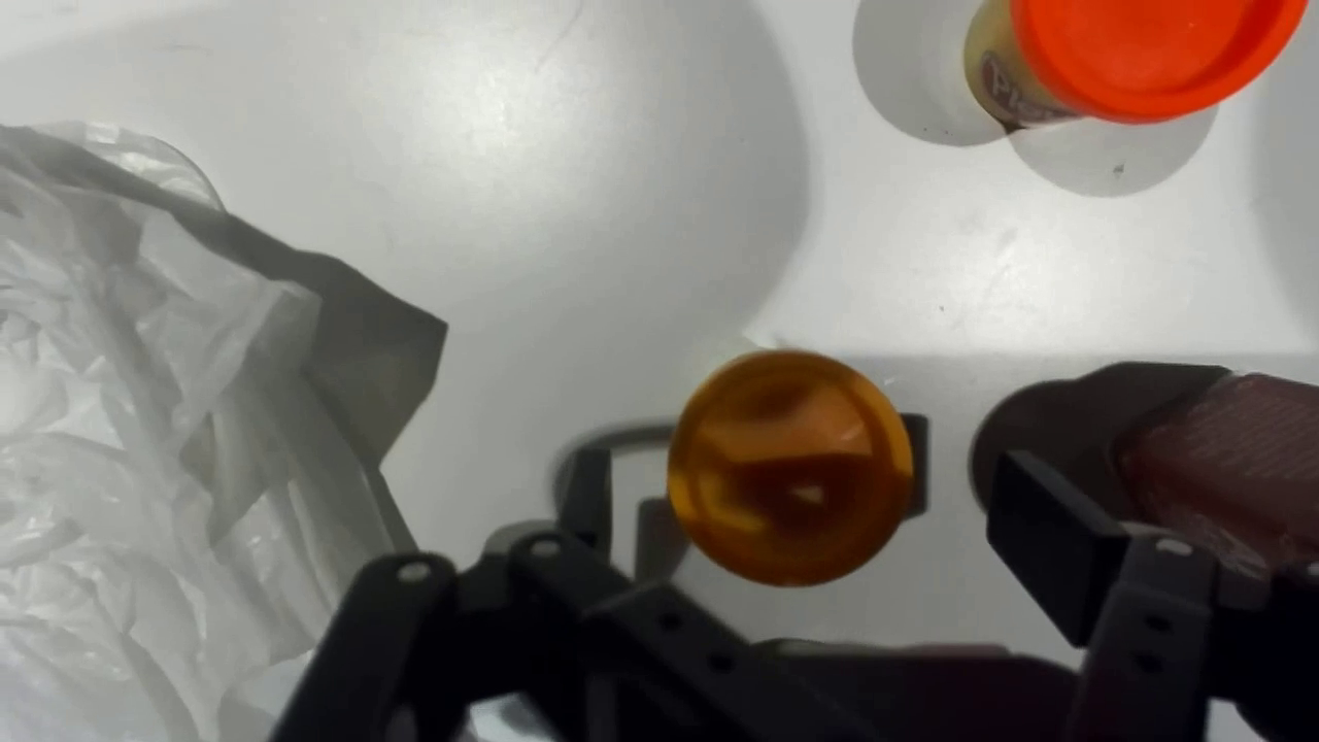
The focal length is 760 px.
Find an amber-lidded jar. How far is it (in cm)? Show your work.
Location: (791, 469)
Endpoints: (681, 415), (899, 524)
Span in the image = sqrt((899 - 681)^2 + (524 - 415)^2) = 244 px
Physical span ≈ 5.2 cm
Distance = focal length * physical span / span in the image = 760 * 5.2 / 244 = 16.2 cm
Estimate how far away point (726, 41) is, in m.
0.195
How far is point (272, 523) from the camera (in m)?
0.181
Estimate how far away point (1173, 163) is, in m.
0.193
